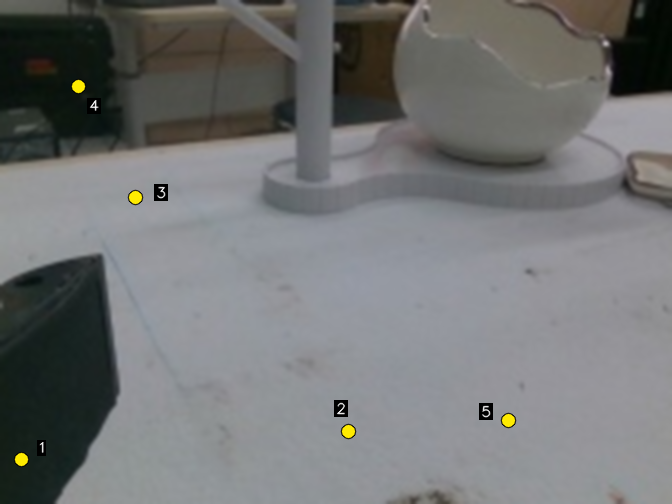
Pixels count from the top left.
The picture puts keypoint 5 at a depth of twenty centimetres.
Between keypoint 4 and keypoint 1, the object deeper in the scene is keypoint 4.
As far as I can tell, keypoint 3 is thirty-six centimetres from the camera.
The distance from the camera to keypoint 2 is nineteen centimetres.
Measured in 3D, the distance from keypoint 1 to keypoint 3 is thirty-one centimetres.
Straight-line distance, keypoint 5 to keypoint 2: five centimetres.
